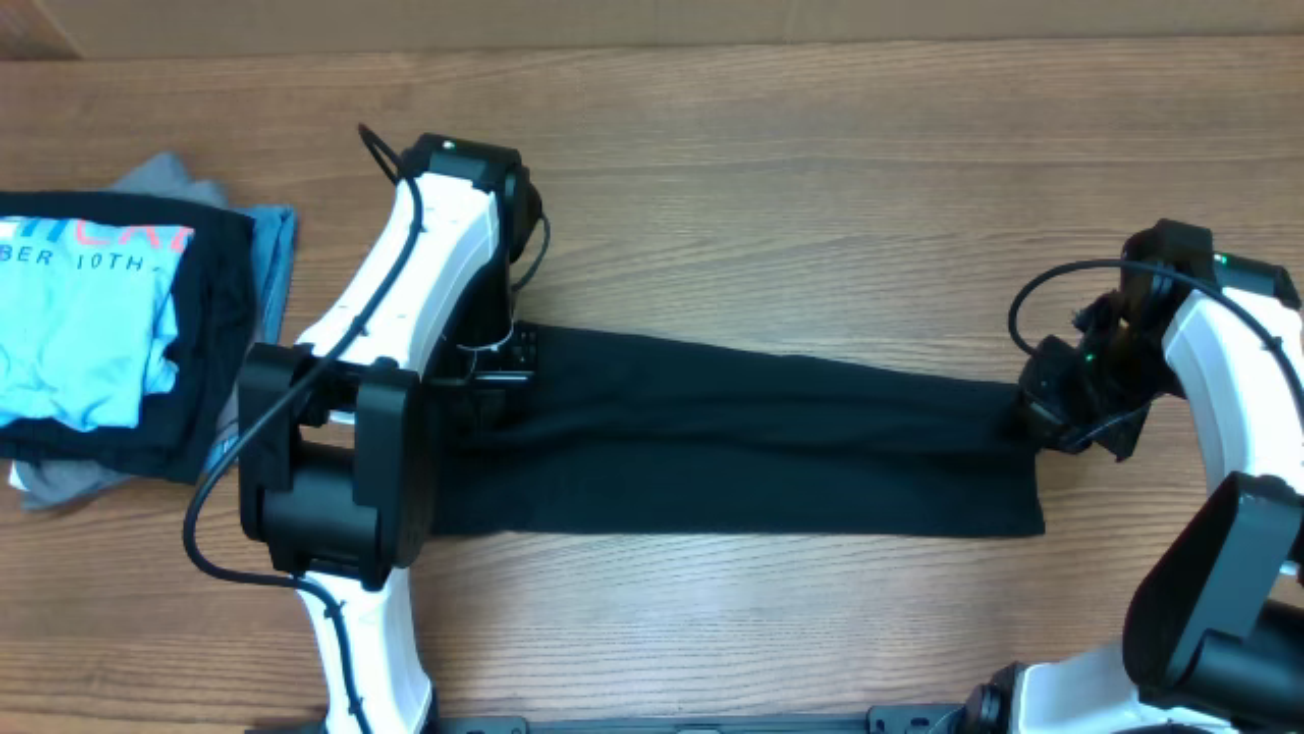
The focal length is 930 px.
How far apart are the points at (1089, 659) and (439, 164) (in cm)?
53.4
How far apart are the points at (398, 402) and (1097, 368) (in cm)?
52.8
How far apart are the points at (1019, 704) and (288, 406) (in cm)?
53.7
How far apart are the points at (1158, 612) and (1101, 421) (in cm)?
27.8
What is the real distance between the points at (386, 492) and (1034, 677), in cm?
47.5
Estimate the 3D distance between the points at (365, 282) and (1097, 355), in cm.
53.5
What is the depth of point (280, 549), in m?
0.53
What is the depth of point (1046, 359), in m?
0.76
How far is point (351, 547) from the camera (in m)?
0.51
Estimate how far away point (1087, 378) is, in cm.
71.6
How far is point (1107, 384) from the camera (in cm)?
70.0
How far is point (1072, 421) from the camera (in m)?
0.74
